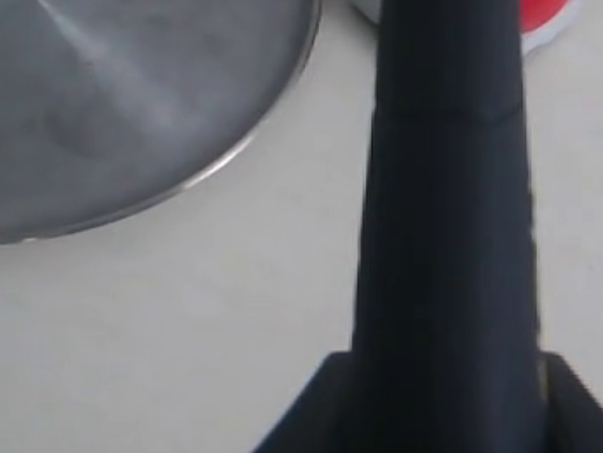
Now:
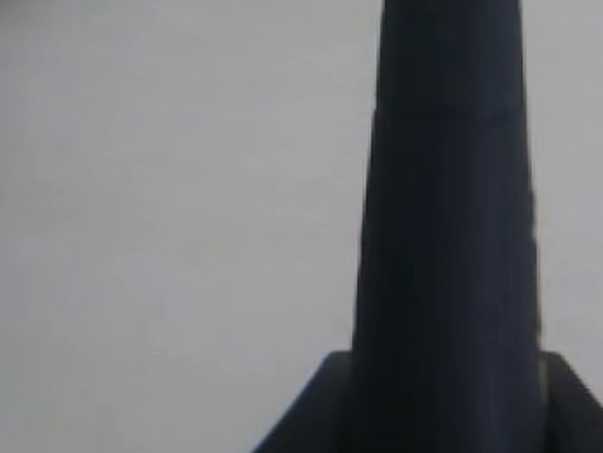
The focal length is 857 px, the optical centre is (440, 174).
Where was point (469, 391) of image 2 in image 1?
on the gripper
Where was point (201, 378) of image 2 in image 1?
out of view
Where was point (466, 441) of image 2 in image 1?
on the gripper
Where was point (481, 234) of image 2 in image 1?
moved
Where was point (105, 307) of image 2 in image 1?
out of view
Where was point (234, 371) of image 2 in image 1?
out of view
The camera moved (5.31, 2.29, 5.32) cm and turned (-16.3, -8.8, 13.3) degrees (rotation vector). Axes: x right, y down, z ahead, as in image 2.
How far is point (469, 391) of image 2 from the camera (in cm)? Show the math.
Match in image 1: it moves with the camera, so can't triangulate
Estimated depth ≈ 8.1 cm
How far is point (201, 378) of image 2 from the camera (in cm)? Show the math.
Match in image 1: out of view, so can't triangulate
Estimated depth ≈ 27.9 cm
